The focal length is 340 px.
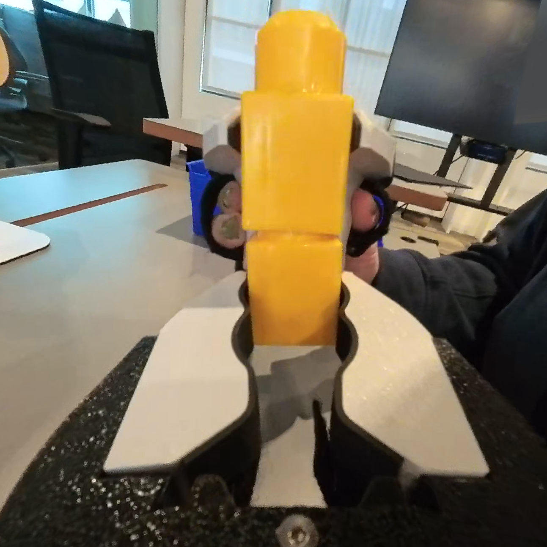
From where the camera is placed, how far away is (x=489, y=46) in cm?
226.2

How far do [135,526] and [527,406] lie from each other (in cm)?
25.4

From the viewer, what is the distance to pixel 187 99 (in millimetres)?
4335

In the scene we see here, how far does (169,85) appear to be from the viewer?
4171mm

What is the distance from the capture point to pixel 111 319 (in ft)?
1.059

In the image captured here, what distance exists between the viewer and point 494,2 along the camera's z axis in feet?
7.161

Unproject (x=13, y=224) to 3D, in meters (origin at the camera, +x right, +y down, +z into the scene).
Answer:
(-0.321, -0.055, 0.452)

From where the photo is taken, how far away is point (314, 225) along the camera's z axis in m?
0.107

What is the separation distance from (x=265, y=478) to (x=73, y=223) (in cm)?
44.2

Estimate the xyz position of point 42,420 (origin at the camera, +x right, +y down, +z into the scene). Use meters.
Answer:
(-0.147, 0.096, 0.221)

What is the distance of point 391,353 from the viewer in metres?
0.085

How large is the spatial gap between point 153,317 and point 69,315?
7.1 cm

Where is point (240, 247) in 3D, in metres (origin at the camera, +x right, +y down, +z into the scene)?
(-0.015, -0.011, 0.164)

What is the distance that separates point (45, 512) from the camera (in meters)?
0.055

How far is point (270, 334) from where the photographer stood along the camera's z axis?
118 mm
